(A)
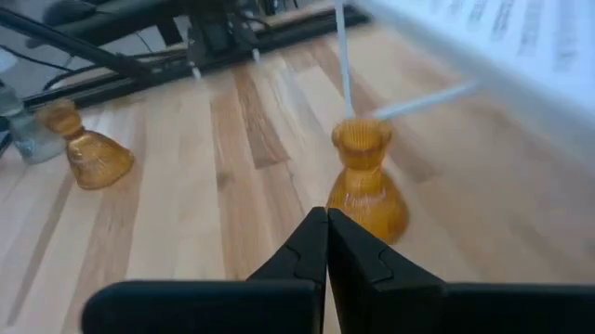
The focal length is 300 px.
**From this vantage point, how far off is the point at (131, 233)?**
From the lens, the point at (131, 233) is about 0.290 m away.

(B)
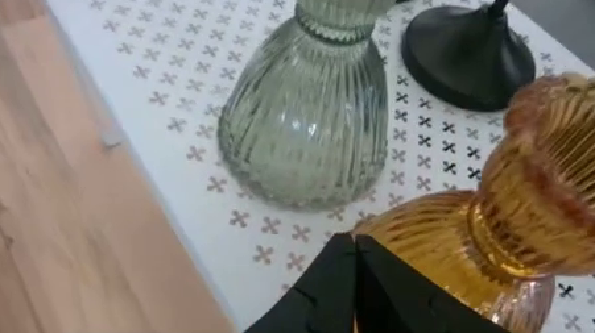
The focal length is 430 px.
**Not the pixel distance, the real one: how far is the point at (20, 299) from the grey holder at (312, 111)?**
The straight-line distance between the point at (20, 299) and the grey holder at (312, 111) is 0.240 m.

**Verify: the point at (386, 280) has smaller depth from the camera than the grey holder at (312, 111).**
Yes.

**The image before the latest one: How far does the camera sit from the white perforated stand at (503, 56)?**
The range from the camera to the white perforated stand at (503, 56) is 0.113 m.

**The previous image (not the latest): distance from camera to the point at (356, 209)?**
The point at (356, 209) sits 0.226 m from the camera.

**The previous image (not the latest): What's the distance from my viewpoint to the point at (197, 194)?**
From where the picture was taken, the point at (197, 194) is about 0.311 m away.

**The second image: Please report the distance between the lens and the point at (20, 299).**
Seen from the camera, the point at (20, 299) lies at a depth of 0.268 m.

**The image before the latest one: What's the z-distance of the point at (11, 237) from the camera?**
The image puts the point at (11, 237) at a depth of 0.316 m.

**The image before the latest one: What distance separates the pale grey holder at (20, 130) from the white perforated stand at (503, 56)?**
The pale grey holder at (20, 130) and the white perforated stand at (503, 56) are 0.531 m apart.

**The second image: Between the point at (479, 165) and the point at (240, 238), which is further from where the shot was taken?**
Looking at the point at (240, 238) and the point at (479, 165), the one further back is the point at (479, 165).

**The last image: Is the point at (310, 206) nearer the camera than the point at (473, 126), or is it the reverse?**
Of the point at (473, 126) and the point at (310, 206), the one nearer the lens is the point at (310, 206).

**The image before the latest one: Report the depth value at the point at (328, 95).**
The scene depth at the point at (328, 95) is 0.397 m.

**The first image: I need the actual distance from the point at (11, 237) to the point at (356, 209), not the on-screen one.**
In the real scene, the point at (11, 237) and the point at (356, 209) are separated by 0.361 m, point to point.

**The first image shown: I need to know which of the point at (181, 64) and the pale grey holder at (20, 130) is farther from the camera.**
Comparing the point at (181, 64) with the pale grey holder at (20, 130), the object at greater depth is the point at (181, 64).

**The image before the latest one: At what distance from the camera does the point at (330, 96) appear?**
The depth of the point at (330, 96) is 0.393 m.

